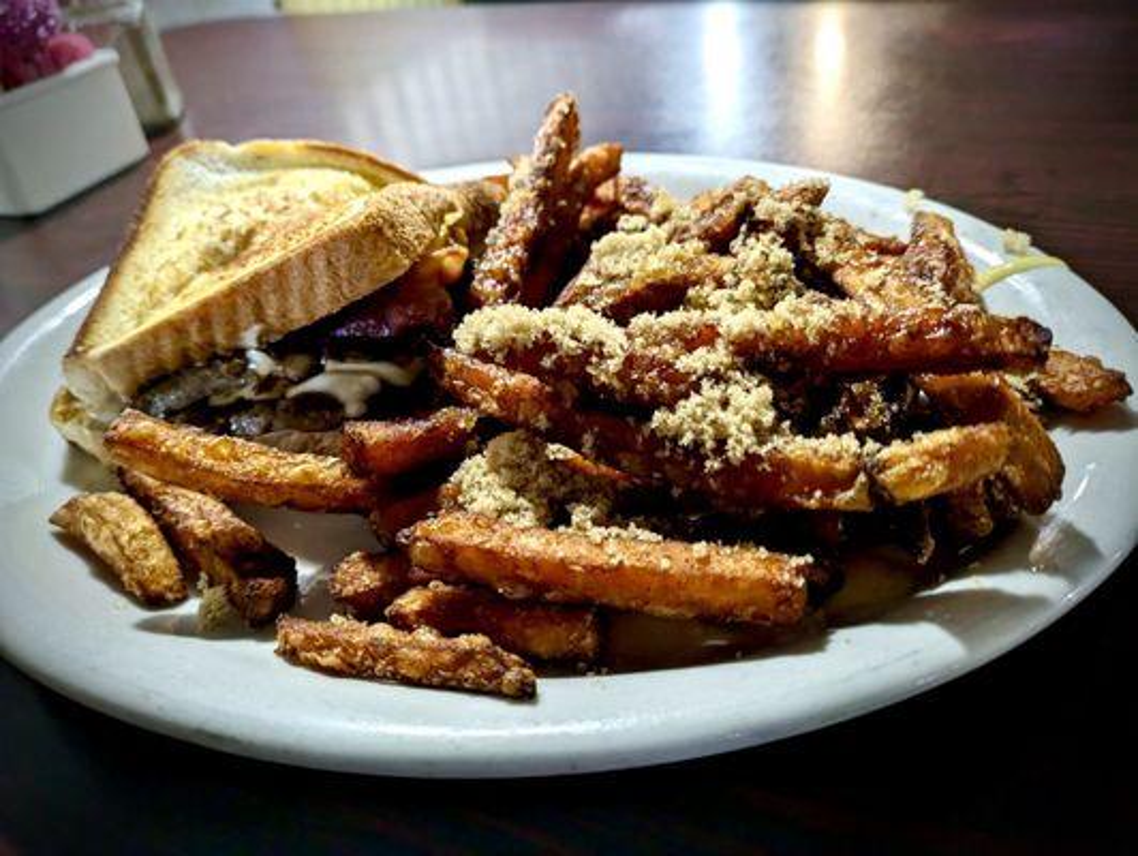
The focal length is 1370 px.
How far does the toasted bread slice at x=249, y=257 sit from the sandwich filling at x=319, y=367? Roughly is fine.
3 cm.
